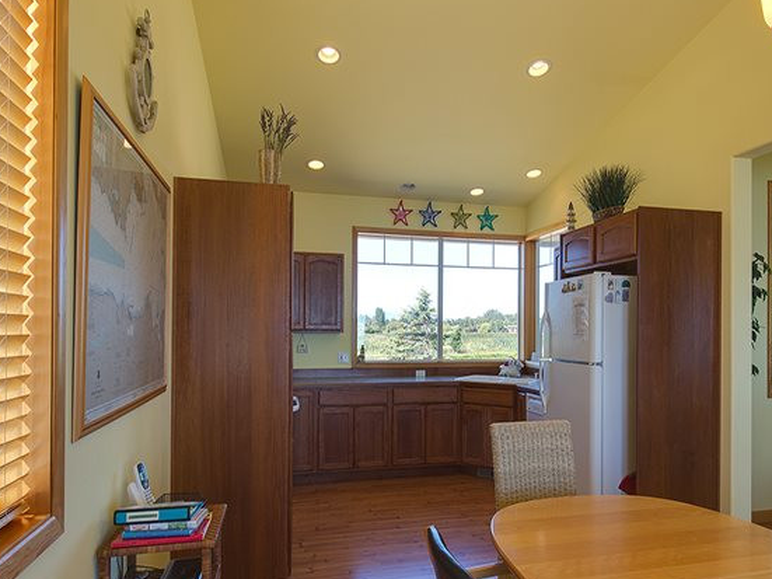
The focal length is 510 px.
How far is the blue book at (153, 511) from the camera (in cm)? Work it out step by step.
Opposite edges: (113, 515), (203, 509)
Real size ≈ 28.2 cm
Size in pixels = √((203 − 113)² + (515 − 509)²) = 90 px
Distance = focal length × real size / size in pixels = 510 × 28.2 / 90 = 159.8 cm
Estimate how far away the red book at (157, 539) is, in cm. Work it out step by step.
Opposite edges: (111, 546), (208, 526)
Real size ≈ 30.1 cm
Size in pixels = √((208 − 111)² + (546 − 526)²) = 99 px
Distance = focal length × real size / size in pixels = 510 × 30.1 / 99 = 155.1 cm
